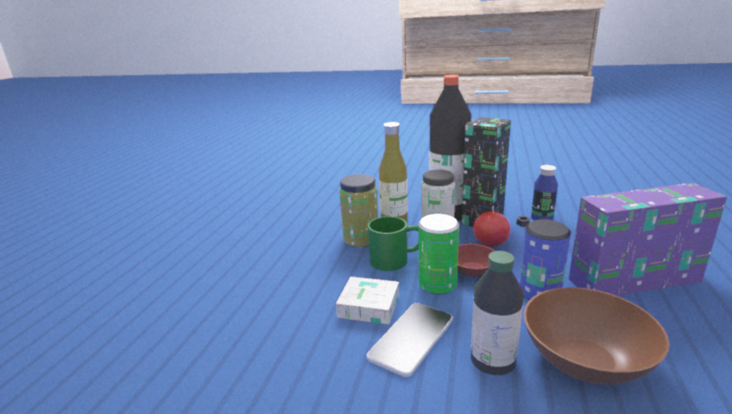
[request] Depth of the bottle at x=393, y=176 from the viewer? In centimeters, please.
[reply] 92.2 centimetres
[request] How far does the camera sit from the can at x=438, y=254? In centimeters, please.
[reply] 72.6 centimetres
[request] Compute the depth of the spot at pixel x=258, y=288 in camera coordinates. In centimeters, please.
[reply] 80.6 centimetres
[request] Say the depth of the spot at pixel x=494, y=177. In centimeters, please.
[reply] 91.1 centimetres
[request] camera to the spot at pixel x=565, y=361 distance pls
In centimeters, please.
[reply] 53.4 centimetres
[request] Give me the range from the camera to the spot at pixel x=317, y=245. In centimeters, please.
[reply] 94.2 centimetres
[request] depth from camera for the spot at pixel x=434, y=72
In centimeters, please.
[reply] 224.6 centimetres
